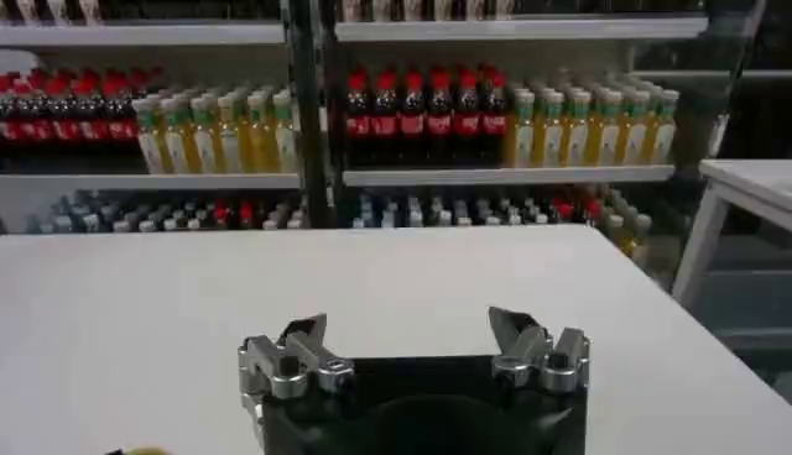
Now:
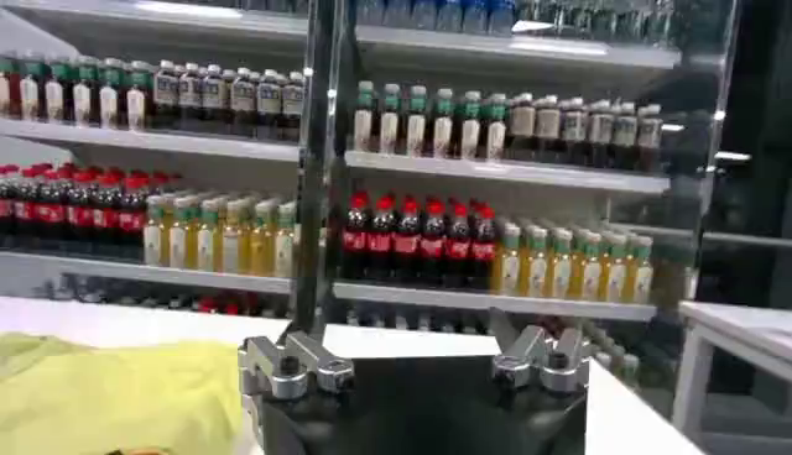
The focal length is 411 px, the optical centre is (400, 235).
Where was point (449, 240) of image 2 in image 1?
[458, 115]
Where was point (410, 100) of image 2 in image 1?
out of view
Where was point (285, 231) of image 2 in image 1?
[283, 124]
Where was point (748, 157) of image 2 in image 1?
out of view
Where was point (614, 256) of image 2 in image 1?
[635, 115]
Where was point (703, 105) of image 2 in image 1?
out of view
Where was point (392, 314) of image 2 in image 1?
[405, 195]
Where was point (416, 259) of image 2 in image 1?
[424, 139]
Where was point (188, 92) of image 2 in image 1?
out of view
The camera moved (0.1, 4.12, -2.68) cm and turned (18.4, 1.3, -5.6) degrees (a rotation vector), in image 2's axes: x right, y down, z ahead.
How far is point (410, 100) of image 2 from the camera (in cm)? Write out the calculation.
In image 1: out of view, so can't triangulate
Depth by eye ≈ 114.9 cm
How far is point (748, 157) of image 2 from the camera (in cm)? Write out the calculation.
In image 1: out of view, so can't triangulate
Depth by eye ≈ 187.4 cm
